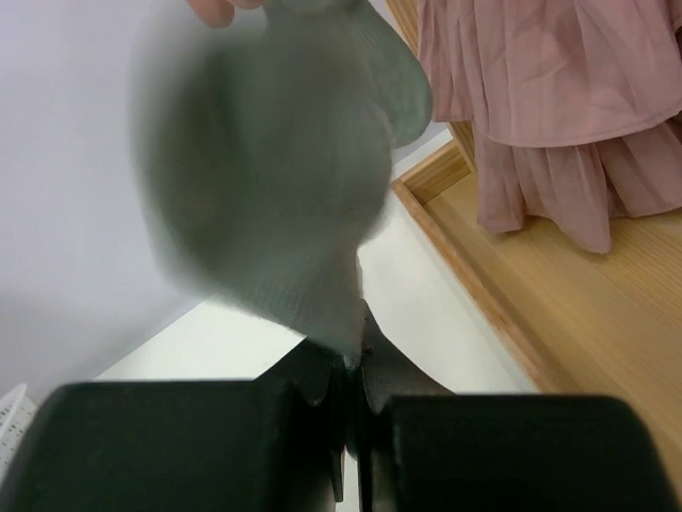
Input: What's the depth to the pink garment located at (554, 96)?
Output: 27.6 centimeters.
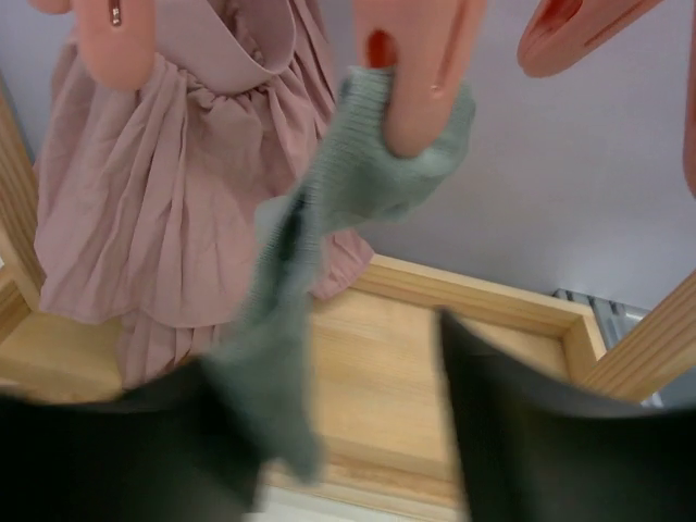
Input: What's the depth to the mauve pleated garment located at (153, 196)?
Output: 28.5 centimeters.
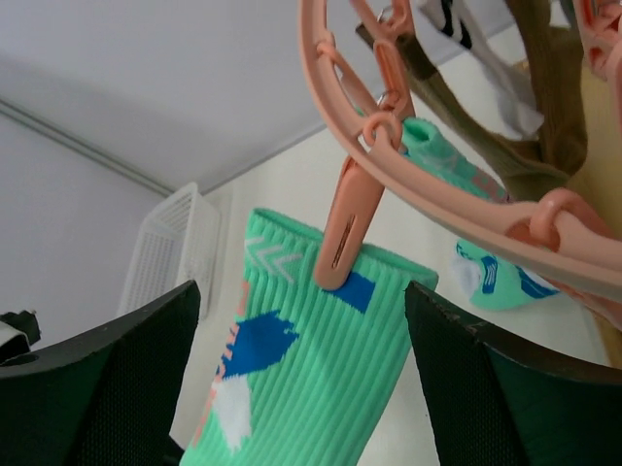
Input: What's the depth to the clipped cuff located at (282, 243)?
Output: 16.4 centimeters.
